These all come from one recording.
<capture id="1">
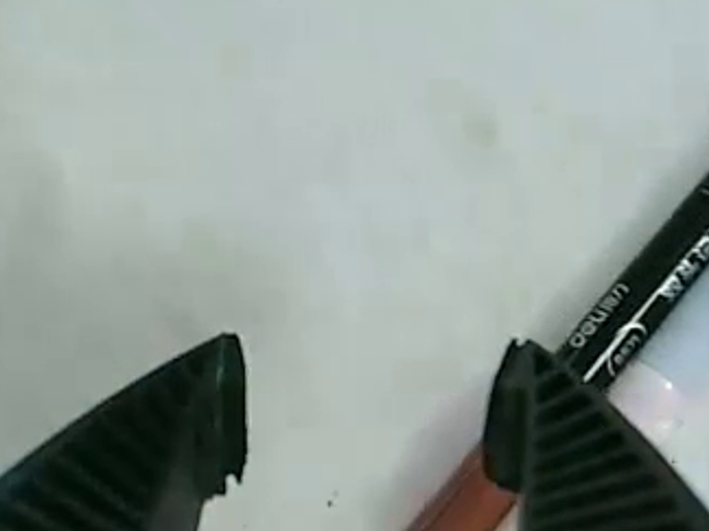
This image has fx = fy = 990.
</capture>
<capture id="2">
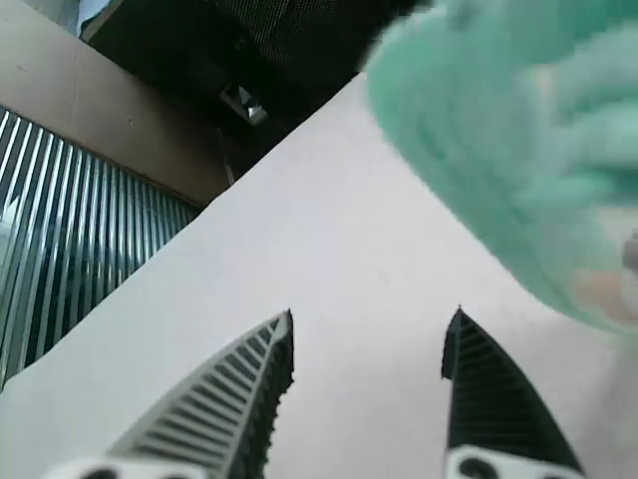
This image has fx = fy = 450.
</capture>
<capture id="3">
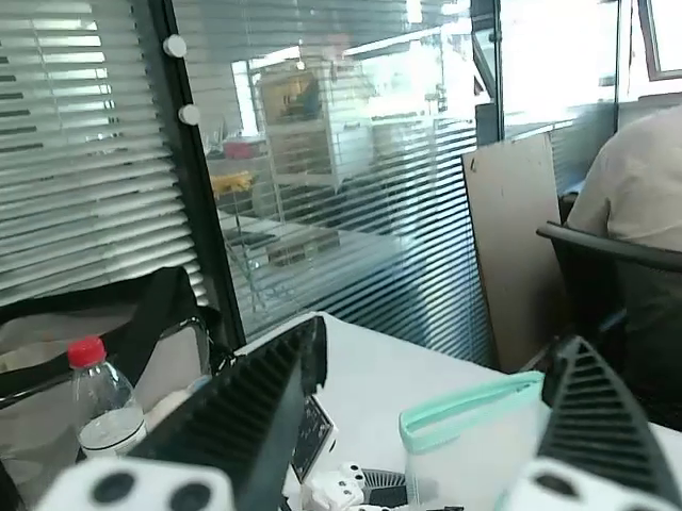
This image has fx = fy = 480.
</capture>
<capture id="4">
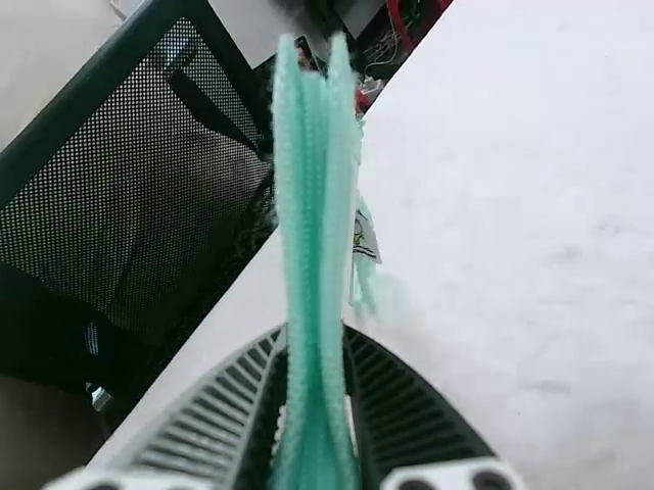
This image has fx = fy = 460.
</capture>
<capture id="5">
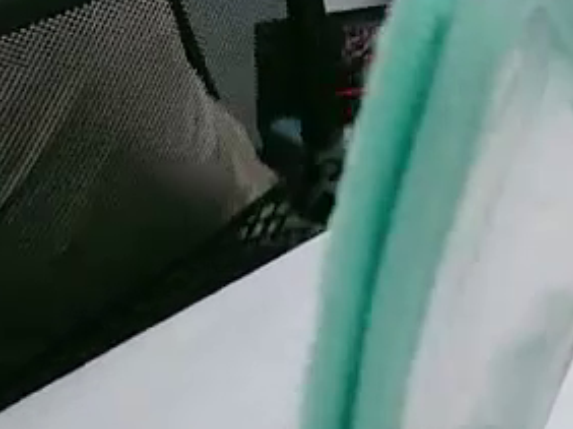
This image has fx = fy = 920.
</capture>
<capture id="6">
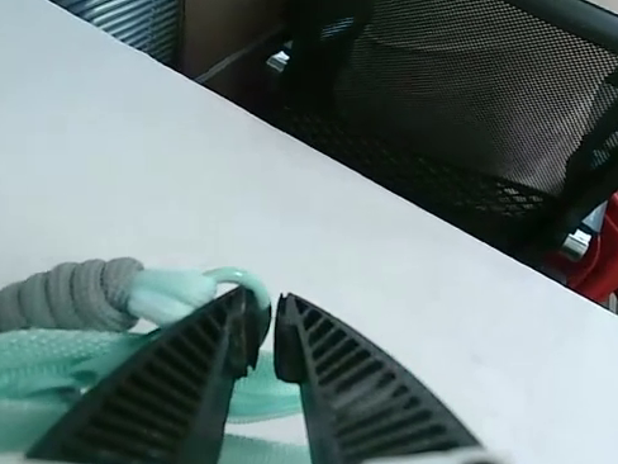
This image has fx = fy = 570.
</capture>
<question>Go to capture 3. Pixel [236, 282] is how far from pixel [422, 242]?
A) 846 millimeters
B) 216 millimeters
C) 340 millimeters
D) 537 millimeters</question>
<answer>D</answer>
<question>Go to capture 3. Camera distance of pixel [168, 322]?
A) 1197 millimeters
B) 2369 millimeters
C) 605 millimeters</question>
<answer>C</answer>
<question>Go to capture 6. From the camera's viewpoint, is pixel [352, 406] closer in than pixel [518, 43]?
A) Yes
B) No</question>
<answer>A</answer>
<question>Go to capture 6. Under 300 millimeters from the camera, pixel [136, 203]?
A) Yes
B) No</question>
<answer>B</answer>
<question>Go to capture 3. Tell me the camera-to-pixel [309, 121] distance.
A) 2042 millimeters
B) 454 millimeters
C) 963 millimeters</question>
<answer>C</answer>
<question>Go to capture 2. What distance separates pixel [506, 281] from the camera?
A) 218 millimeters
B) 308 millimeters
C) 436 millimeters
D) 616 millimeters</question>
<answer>A</answer>
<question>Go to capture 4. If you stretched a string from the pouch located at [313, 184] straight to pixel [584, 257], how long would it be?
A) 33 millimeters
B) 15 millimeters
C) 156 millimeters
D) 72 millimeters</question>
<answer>C</answer>
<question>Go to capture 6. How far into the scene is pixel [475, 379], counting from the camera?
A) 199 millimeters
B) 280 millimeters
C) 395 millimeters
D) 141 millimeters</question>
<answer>C</answer>
